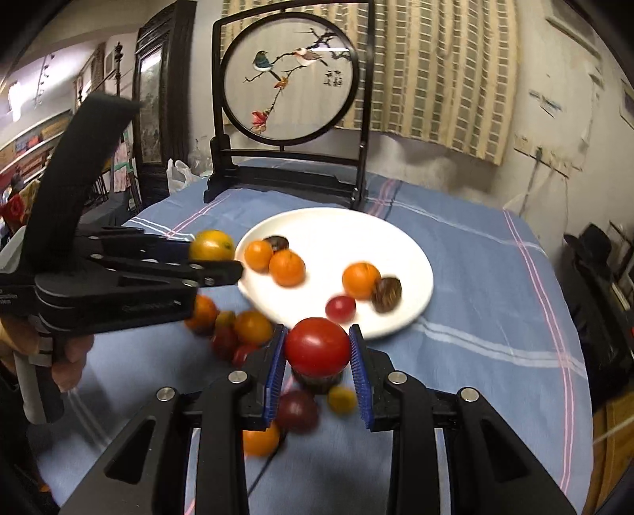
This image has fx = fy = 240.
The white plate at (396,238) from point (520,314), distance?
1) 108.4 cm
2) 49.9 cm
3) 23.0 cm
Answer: 3) 23.0 cm
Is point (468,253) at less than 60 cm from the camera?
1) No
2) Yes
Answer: 2) Yes
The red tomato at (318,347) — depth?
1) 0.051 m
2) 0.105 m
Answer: 2) 0.105 m
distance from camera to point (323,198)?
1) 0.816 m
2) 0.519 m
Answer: 2) 0.519 m
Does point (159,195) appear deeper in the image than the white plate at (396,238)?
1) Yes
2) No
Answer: 1) Yes
